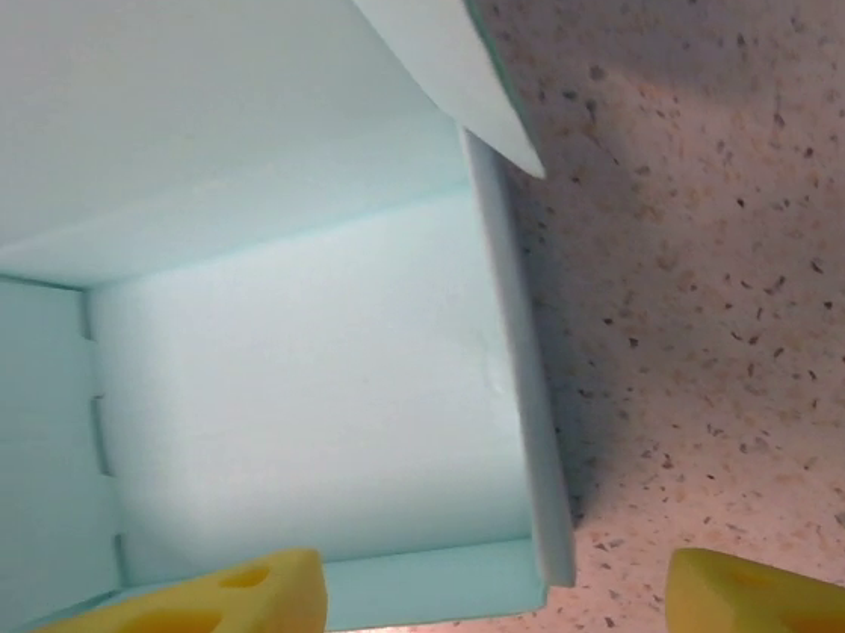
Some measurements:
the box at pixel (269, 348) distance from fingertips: 116 mm
